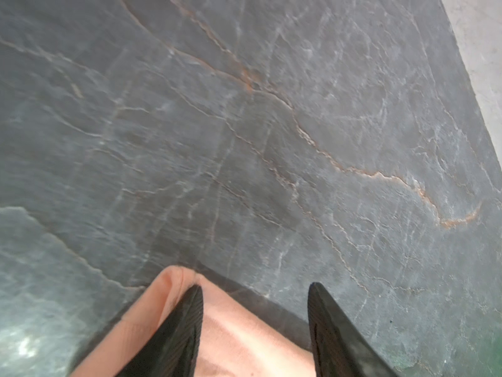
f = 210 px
Operator: How far would my fingertips travel in a straight line to get to the peach cloth seen at (242, 347) in cm?
Robot: 3.2 cm
